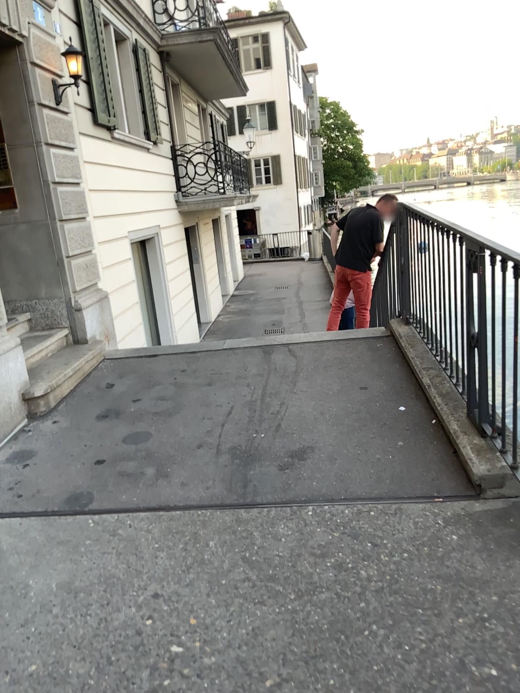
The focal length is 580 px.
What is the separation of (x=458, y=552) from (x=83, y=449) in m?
2.22

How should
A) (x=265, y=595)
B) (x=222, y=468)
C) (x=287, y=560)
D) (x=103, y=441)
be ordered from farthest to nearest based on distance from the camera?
(x=103, y=441) > (x=222, y=468) > (x=287, y=560) > (x=265, y=595)

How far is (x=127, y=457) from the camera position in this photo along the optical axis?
132 inches

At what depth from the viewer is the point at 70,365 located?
464cm

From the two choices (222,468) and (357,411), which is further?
(357,411)

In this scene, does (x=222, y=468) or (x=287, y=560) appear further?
(x=222, y=468)

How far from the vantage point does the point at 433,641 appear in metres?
1.87

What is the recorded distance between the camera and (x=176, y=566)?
2.38 metres

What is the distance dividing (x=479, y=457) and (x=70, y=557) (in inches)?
76.1

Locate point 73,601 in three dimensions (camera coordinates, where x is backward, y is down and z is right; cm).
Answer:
(-221, 98, -72)

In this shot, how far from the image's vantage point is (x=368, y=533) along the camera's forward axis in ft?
8.14

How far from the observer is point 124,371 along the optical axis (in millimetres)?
4879

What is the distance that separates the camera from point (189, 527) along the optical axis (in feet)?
8.65

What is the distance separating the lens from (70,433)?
3.76 metres

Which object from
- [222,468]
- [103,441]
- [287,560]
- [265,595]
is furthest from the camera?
[103,441]

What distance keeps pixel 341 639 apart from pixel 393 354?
9.75ft

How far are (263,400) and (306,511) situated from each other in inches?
52.5

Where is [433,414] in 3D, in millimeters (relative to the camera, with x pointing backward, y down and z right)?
(-3570, 432, 1068)

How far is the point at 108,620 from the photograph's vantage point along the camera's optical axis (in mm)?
2094

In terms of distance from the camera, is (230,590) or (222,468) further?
(222,468)

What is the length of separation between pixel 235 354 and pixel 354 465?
6.87ft

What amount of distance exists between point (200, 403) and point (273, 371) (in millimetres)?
724

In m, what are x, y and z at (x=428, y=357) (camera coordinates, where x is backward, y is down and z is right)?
(-3.92, 0.09, 1.14)
